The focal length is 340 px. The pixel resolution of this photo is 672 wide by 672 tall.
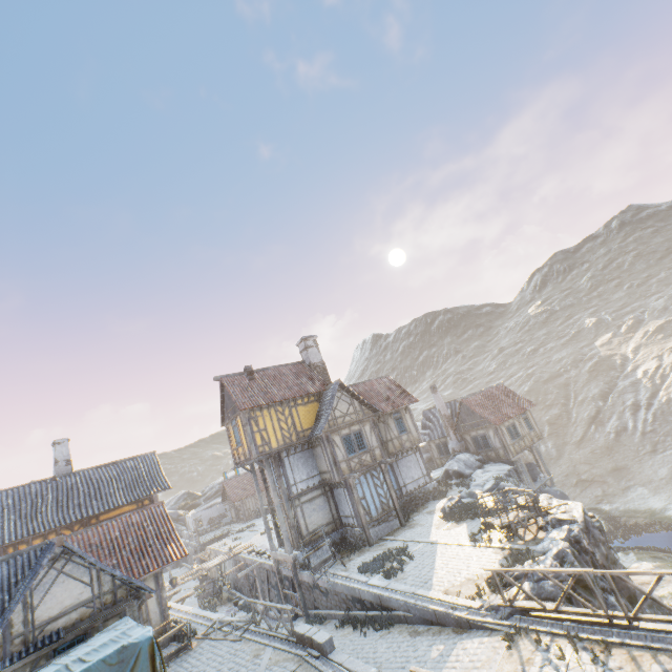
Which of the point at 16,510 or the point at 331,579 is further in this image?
the point at 16,510

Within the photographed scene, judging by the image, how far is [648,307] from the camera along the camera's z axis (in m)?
67.7

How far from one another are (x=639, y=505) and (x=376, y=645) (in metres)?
35.3

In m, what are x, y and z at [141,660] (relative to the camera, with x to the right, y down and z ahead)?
(-5.39, 8.99, 9.30)

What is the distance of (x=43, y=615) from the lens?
36.3 feet

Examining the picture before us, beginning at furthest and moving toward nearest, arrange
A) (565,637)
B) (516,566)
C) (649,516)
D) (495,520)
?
(649,516), (495,520), (516,566), (565,637)

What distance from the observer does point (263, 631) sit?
45.9 feet

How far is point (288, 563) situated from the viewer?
66.5 feet

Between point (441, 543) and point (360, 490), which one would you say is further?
point (360, 490)

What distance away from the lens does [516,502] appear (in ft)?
47.0

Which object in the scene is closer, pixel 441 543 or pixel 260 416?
pixel 441 543

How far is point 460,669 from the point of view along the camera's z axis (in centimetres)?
893

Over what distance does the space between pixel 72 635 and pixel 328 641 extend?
27.6 feet

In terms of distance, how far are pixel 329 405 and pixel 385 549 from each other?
8.70 m

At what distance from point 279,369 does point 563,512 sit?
18.9 m

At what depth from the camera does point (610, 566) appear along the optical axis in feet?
41.6

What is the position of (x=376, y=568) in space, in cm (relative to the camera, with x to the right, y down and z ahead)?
(195, 1123, 1622)

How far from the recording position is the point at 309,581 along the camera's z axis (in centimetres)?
1873

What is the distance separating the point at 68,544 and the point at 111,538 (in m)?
7.47

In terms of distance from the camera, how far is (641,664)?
707cm

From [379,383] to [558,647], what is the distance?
21.0 m

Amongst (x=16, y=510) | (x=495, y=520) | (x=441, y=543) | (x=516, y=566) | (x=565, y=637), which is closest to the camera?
(x=565, y=637)

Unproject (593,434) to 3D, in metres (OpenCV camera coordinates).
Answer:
(34.95, 13.31, 45.56)
